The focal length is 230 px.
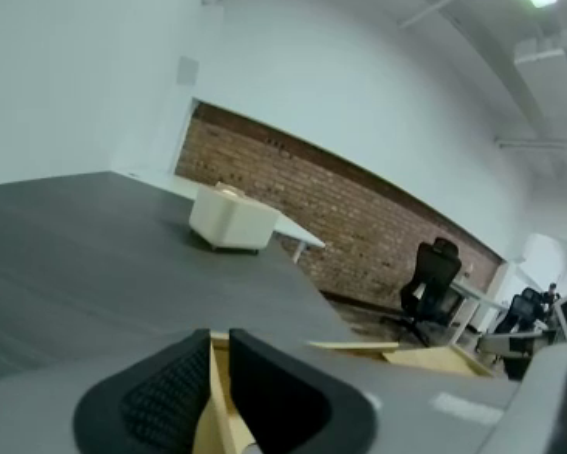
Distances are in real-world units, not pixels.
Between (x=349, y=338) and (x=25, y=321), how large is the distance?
0.443 meters

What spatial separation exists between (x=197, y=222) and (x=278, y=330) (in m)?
0.323

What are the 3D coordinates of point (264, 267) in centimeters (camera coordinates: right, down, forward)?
(-4.4, 9.6, 55.3)

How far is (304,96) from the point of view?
1.859 meters

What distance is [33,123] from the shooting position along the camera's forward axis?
1.015 feet

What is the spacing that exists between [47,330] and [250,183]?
1959mm

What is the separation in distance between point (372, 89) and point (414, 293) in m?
1.936

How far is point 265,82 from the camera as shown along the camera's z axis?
1.733 m

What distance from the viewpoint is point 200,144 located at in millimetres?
1805

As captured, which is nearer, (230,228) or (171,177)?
(230,228)

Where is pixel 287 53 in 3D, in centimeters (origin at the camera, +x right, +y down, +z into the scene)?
(10.1, -143.5, 171.7)

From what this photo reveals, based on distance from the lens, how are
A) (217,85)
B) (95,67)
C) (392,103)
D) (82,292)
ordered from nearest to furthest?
(82,292), (95,67), (217,85), (392,103)

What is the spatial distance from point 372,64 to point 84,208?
2518 millimetres

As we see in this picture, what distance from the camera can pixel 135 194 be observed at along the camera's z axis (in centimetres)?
67.1

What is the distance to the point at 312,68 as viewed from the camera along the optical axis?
1.814m

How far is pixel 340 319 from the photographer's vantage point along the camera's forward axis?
17.77 inches

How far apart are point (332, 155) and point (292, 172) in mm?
429

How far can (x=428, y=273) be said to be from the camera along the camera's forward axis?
2162 millimetres

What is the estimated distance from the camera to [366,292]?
2.721 m

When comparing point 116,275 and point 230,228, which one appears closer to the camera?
point 116,275

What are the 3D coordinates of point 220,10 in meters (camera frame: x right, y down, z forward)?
(-0.393, -1.757, 1.431)

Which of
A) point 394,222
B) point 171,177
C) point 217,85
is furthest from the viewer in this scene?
point 394,222
